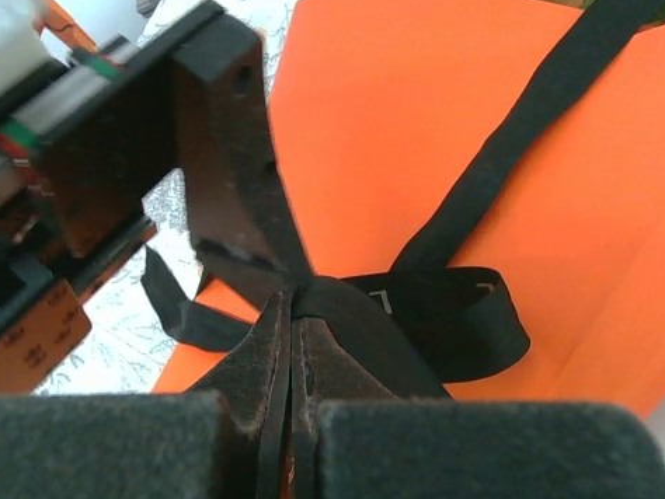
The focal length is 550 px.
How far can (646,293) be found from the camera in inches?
7.45

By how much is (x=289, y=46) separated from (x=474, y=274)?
20.0cm

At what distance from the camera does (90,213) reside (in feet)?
0.437

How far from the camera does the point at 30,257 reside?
14.4cm

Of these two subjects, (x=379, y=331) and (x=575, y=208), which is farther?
(x=575, y=208)

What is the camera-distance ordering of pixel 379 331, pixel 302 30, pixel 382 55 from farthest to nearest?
pixel 302 30
pixel 382 55
pixel 379 331

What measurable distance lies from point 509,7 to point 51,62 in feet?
0.669

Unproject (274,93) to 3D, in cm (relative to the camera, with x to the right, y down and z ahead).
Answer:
(-3.5, -9.2, 32.3)

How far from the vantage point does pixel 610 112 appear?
0.213 m

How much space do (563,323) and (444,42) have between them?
0.138 meters

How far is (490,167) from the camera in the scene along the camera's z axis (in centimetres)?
23.1

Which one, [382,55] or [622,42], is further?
[382,55]

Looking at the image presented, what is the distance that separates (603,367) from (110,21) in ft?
2.261

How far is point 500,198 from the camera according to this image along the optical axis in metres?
0.227

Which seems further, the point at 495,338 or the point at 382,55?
the point at 382,55

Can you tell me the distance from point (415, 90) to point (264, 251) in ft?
0.448

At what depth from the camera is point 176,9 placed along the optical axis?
1.955 feet

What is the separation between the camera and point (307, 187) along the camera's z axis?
0.919ft

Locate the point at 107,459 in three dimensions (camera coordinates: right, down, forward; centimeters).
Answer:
(-1.3, 1.2, 3.2)

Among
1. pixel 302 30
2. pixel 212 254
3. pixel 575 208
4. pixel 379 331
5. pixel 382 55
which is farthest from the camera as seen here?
pixel 302 30

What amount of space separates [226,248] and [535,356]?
11.7 cm

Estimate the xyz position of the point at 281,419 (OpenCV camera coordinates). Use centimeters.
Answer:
(-0.7, 2.2, 7.1)

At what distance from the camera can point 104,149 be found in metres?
0.122
